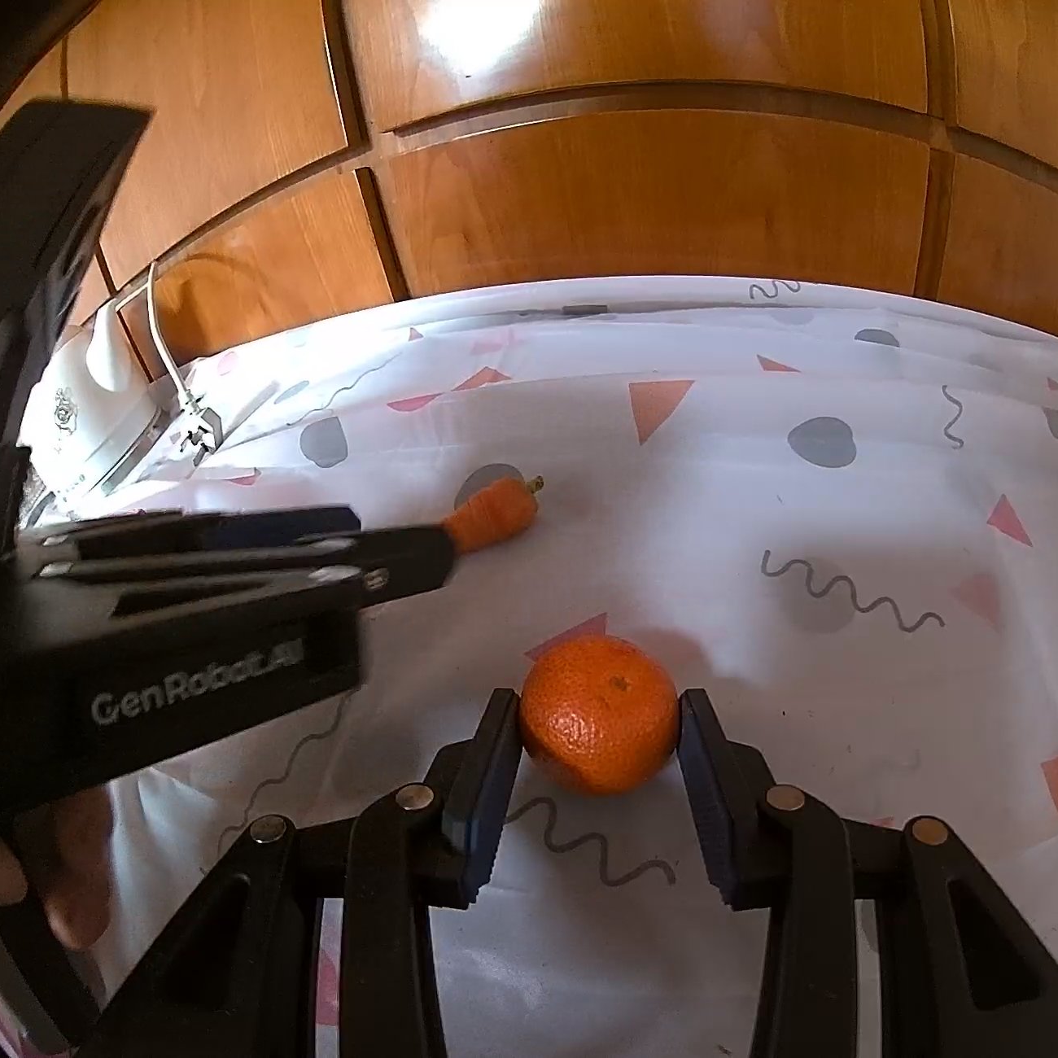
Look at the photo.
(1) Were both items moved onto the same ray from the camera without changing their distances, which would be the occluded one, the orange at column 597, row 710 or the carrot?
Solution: the carrot
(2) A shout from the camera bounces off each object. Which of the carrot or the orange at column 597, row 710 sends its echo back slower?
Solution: the carrot
